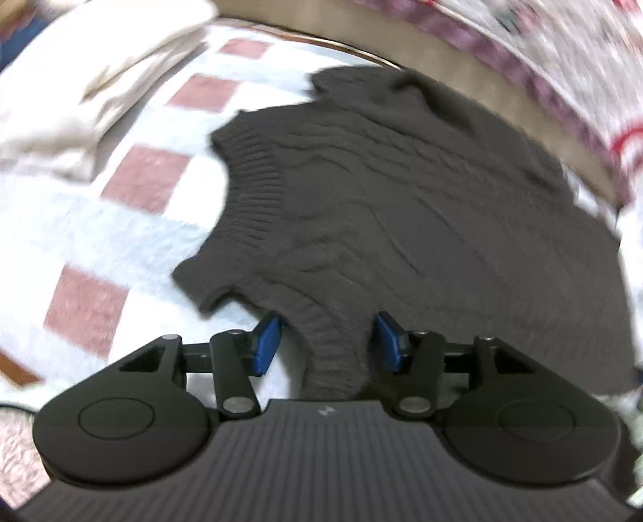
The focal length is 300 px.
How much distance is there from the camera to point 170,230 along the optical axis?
20.9cm

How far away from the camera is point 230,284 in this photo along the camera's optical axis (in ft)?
0.60

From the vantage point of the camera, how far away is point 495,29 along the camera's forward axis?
0.33 meters

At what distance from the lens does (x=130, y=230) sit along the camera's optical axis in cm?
19.9

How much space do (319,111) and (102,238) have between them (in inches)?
9.59

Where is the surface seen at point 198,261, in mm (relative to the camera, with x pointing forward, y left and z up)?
(191, 85, -8)

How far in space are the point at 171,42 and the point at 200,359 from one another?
1.099ft

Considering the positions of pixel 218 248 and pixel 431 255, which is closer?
pixel 218 248

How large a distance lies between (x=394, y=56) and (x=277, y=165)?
14.19 inches

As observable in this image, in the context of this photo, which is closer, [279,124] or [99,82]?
[99,82]

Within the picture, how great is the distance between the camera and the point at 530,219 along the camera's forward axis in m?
0.32

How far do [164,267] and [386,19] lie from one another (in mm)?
480

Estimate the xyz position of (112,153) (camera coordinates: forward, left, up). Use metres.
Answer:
(0.223, 0.201, 0.092)

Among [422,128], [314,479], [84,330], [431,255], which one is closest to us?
[314,479]

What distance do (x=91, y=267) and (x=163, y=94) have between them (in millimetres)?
212

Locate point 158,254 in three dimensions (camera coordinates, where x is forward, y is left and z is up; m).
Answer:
(0.198, 0.122, -0.004)

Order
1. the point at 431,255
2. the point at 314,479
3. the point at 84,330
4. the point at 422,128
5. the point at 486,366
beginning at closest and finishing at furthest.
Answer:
1. the point at 314,479
2. the point at 486,366
3. the point at 84,330
4. the point at 431,255
5. the point at 422,128

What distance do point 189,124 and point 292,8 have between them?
1.029ft

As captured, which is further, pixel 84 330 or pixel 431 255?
pixel 431 255

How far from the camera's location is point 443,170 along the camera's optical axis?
306mm

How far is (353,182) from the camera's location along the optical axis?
0.26m

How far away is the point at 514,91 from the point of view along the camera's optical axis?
0.42 meters

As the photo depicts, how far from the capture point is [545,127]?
45.8cm
